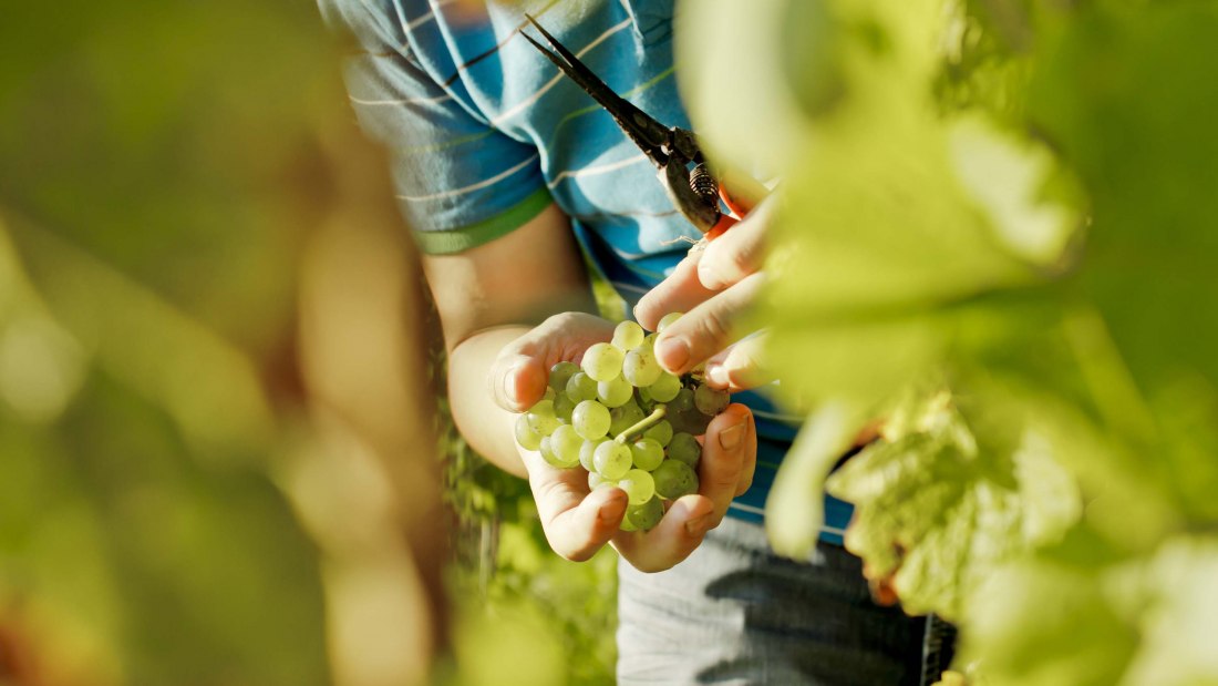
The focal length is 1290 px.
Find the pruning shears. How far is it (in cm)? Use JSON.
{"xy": [662, 149], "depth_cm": 50.6}
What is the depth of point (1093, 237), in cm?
26.2
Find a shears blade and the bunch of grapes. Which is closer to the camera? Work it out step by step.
Shears blade: pixel (607, 98), depth ≈ 46.0 cm
Bunch of grapes: pixel (625, 423), depth ≈ 57.1 cm
Compare the depths: 46.0 < 57.1
Closer: shears blade
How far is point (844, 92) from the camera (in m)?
0.26
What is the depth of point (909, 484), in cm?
29.8
